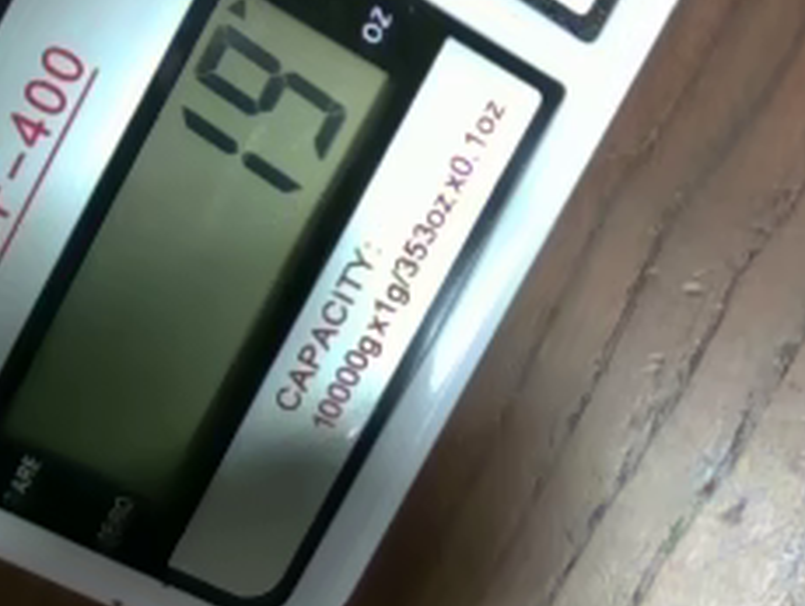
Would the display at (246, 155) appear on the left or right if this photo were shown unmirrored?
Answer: left
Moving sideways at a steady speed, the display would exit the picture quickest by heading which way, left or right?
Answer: left
